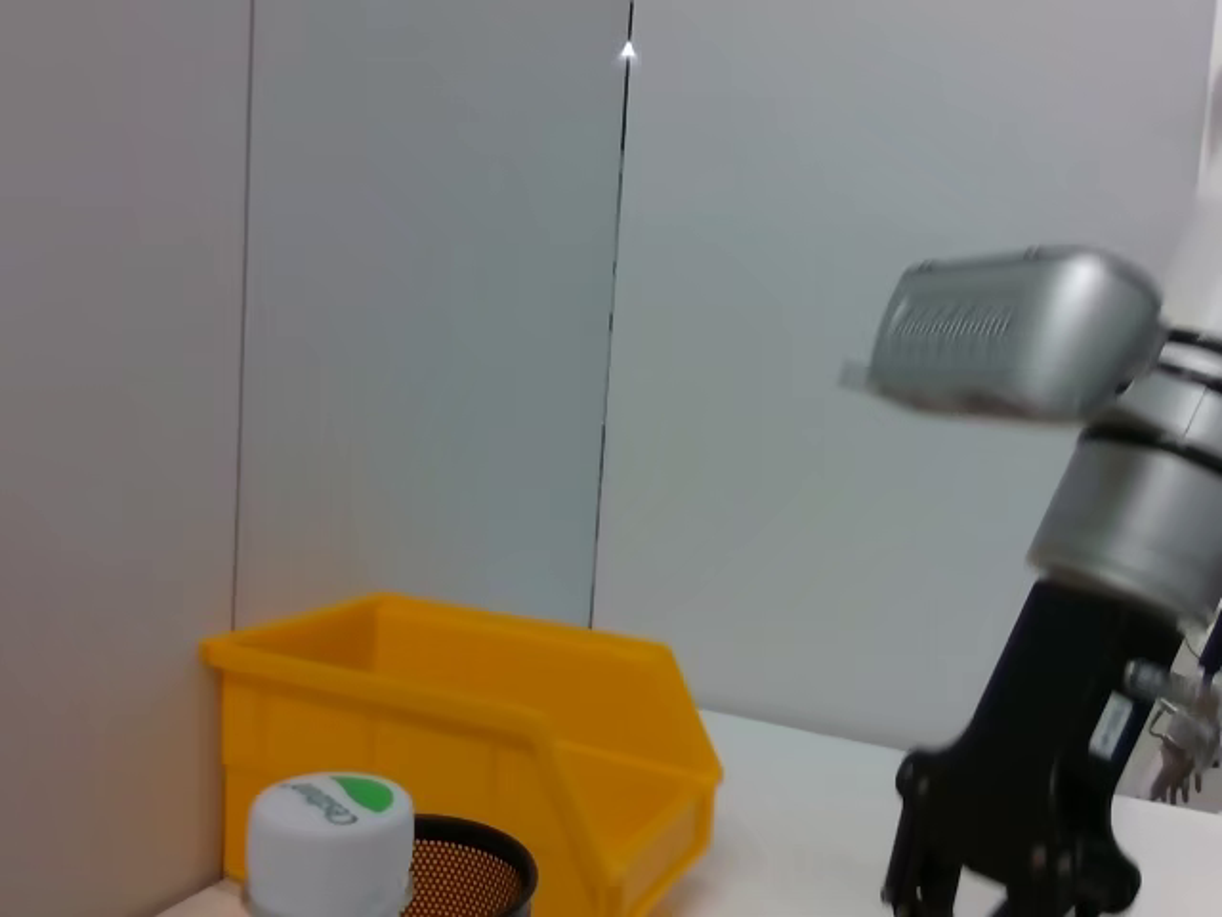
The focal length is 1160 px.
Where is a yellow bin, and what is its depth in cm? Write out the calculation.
Location: (325, 682)
Edges: (222, 726), (715, 786)
Span in the image = sqrt((715 - 222)^2 + (786 - 726)^2) = 497 px
True span ≈ 23.7 cm
Depth = focal length * true span / span in the image = 1160 * 23.7 / 497 = 55.3 cm
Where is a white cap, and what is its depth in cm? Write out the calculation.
Location: (329, 835)
Edges: (247, 845), (411, 845)
Span in the image = 411 - 247 = 164 px
True span ≈ 3.1 cm
Depth = focal length * true span / span in the image = 1160 * 3.1 / 164 = 21.9 cm
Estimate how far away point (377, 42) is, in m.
0.618
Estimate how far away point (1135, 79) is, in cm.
75.8
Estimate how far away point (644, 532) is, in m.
0.908
